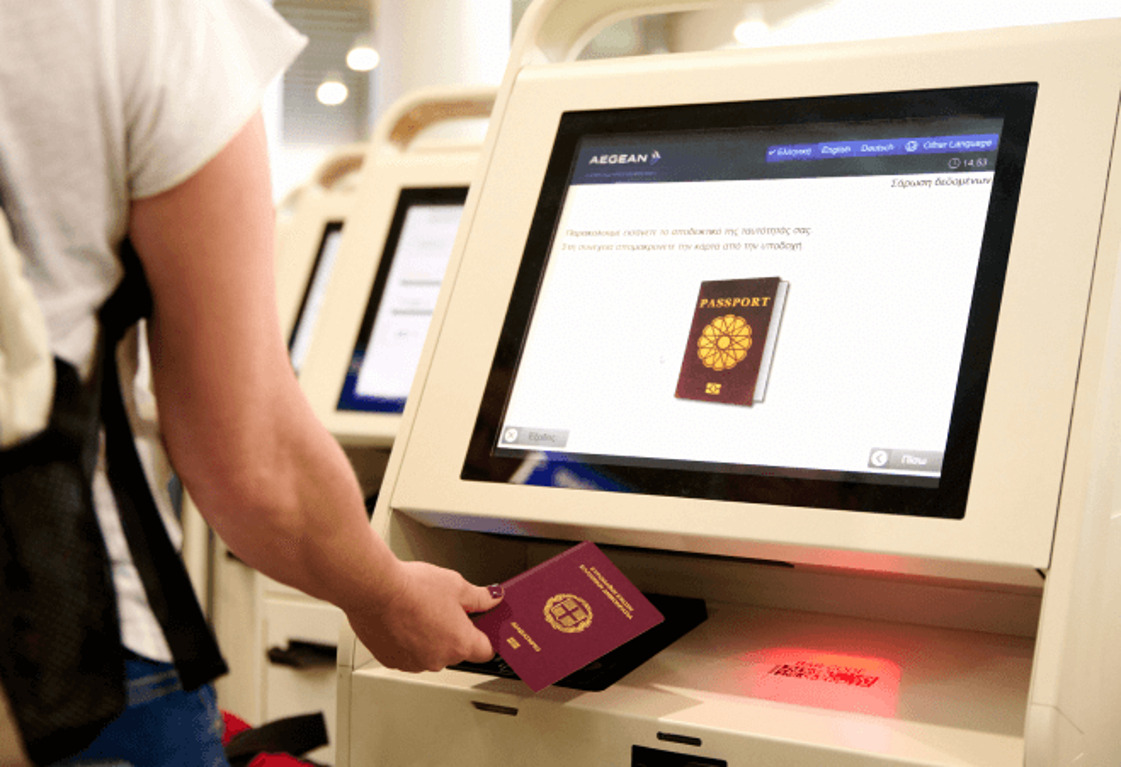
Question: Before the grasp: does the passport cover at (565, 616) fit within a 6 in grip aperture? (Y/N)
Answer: Y

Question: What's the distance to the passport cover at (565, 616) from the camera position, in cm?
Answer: That's 120.8 cm.

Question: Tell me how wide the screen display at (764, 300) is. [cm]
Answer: Around 33.8 cm, I'd say.

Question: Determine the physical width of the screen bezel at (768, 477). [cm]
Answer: I'd say 45.7 cm.

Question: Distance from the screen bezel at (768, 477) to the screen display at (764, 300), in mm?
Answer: approx 152 mm

